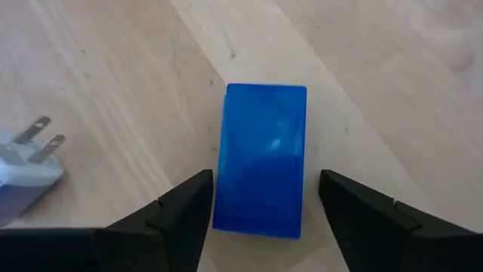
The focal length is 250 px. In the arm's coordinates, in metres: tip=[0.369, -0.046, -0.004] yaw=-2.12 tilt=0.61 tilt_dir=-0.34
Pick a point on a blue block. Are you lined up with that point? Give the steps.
Blue block: pixel (259, 195)
Going straight down, the gripper lands at: (267, 177)
Gap right in the image: about -0.002 m
Gap up in the image: about -0.007 m
Image right, in the arm's axes = (cos(yaw), sin(yaw)) = (cos(-2.12), sin(-2.12)) = (-0.522, -0.853)
Image up, in the arm's axes = (-sin(yaw), cos(yaw)) = (0.853, -0.522)
Move = gap right * image right + gap up * image up = -0.002 * (-0.522, -0.853) + (-0.007) * (0.853, -0.522) = (-0.005, 0.005) m
Target = tip + move = (0.369, -0.046) + (-0.005, 0.005) = (0.364, -0.041) m
Distance to move = sqrt((-0.005)^2 + 0.005^2) = 0.007 m
Lined up (within 0.02 m)? 0.007 < 0.02, so yes
